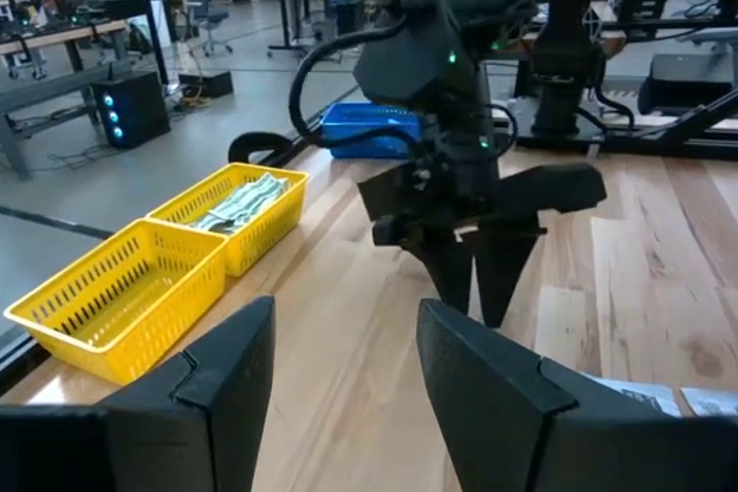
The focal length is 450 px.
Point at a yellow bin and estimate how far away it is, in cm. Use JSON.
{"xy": [108, 313], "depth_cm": 41.5}
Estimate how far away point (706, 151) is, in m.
0.594
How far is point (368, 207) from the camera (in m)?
0.347
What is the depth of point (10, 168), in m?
3.325
